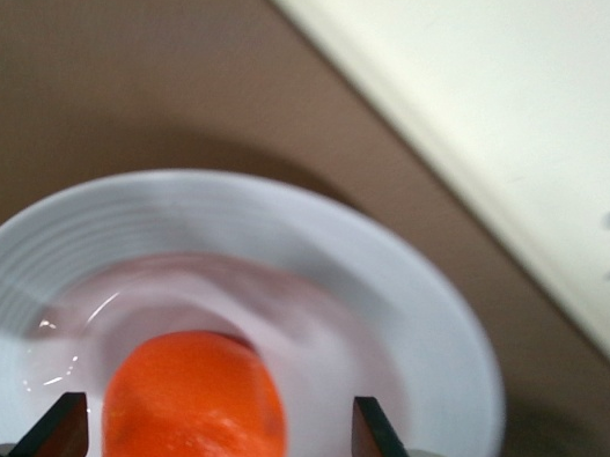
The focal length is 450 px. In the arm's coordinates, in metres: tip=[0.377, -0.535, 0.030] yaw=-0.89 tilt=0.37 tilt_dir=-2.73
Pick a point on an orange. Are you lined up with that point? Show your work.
Orange: at (193, 425)
Going straight down, the gripper lands at: (220, 420)
Error right in the picture ≈ -0.007 m
Error up in the picture ≈ 0.012 m
Picture right, in the arm's axes = (cos(yaw), sin(yaw)) = (cos(-0.89), sin(-0.89)) = (0.629, -0.777)
Picture up, in the arm's axes = (-sin(yaw), cos(yaw)) = (0.777, 0.629)
Move = error right × picture right + error up × picture up = -0.007 × (0.629, -0.777) + 0.012 × (0.777, 0.629) = (0.005, 0.013) m
Goal = tip + move = (0.377, -0.535) + (0.005, 0.013) = (0.382, -0.522) m
Length of the move = √(0.005² + 0.013²) = 0.014 m
Lined up (within 0.02 m)? 0.014 < 0.02, so yes
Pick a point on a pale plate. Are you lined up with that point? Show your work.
Pale plate: at (223, 218)
Going straight down, the gripper lands at: (220, 420)
Error right in the picture ≈ 0.002 m
Error up in the picture ≈ 0.076 m
Picture right, in the arm's axes = (cos(yaw), sin(yaw)) = (cos(-0.89), sin(-0.89)) = (0.629, -0.777)
Picture up, in the arm's axes = (-sin(yaw), cos(yaw)) = (0.777, 0.629)
Move = error right × picture right + error up × picture up = 0.002 × (0.629, -0.777) + 0.076 × (0.777, 0.629) = (0.060, 0.046) m
Goal = tip + move = (0.377, -0.535) + (0.060, 0.046) = (0.437, -0.489) m
Length of the move = √(0.060² + 0.046²) = 0.076 m
Lined up (within 0.02 m)? 0.076 ≥ 0.02, so no
